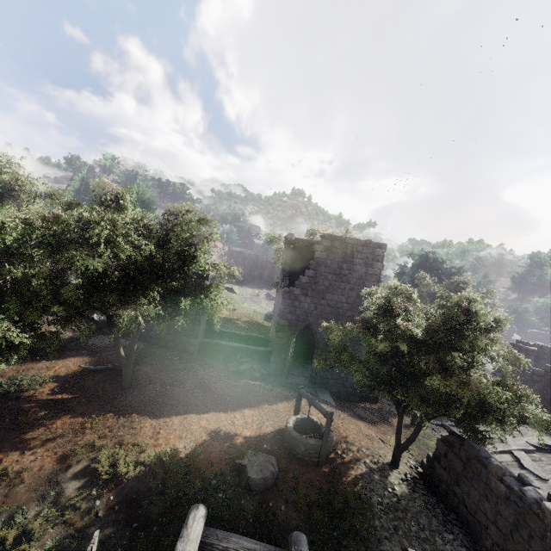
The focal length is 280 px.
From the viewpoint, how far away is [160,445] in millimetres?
9516

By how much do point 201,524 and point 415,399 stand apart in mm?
7058

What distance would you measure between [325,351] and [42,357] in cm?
1515

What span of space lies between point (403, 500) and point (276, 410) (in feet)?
19.3

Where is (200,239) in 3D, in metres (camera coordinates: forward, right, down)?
(8.97, -2.45, -1.16)

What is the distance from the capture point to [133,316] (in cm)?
899

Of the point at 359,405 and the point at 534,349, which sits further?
the point at 534,349

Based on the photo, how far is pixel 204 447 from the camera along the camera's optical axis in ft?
32.4

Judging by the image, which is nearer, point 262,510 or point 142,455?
point 262,510

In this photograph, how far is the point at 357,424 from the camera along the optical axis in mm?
14250

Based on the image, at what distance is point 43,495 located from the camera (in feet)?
24.7

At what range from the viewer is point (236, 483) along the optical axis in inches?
347

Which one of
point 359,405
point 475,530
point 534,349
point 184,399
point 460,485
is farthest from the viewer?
point 534,349

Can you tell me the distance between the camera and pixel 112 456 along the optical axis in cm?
865

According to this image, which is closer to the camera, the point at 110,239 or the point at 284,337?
the point at 110,239

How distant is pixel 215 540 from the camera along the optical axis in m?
5.83

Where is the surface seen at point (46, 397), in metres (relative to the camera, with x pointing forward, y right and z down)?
(10.80, -8.96, 4.78)

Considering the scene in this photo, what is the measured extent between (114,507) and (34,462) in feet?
10.2

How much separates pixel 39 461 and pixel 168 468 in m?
3.88

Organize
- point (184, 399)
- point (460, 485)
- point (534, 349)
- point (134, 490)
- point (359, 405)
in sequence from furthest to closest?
point (534, 349)
point (359, 405)
point (184, 399)
point (460, 485)
point (134, 490)

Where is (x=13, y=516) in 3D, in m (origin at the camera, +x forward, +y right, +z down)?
(7.02, -6.68, 6.15)

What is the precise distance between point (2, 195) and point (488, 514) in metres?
22.2

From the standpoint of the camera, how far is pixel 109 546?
6.82 meters
